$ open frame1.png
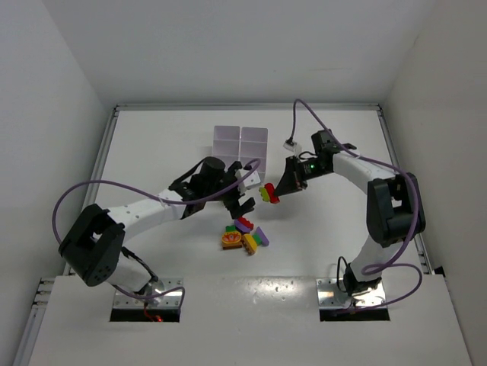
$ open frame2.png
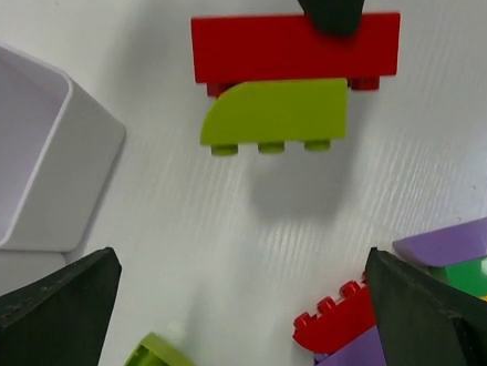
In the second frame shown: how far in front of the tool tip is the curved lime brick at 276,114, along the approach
3.1 cm

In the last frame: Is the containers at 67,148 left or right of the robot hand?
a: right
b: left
b

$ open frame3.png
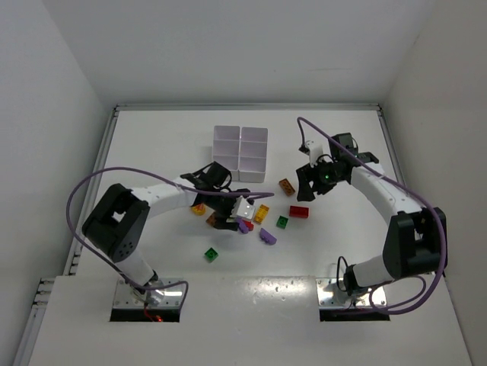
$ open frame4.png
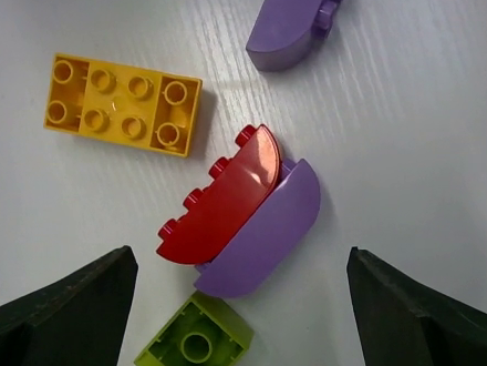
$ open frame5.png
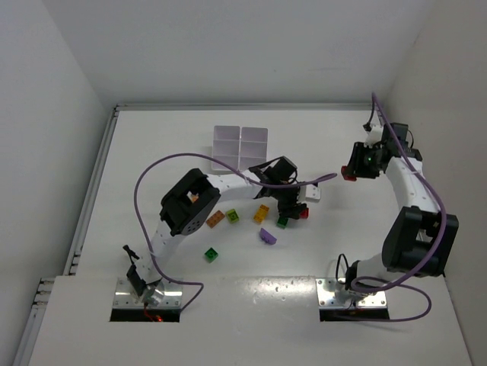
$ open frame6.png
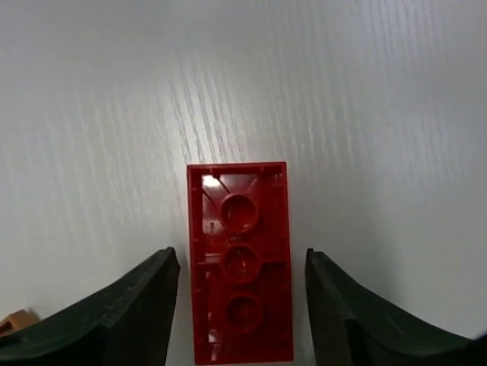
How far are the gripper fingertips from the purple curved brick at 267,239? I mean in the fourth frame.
1.6 cm

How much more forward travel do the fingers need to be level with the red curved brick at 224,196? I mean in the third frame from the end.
2.5 cm

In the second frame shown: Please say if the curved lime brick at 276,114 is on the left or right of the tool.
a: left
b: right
b

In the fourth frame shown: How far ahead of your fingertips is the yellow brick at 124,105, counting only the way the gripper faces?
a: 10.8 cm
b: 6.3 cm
b

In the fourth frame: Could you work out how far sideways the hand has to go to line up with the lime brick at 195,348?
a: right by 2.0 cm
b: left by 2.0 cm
b

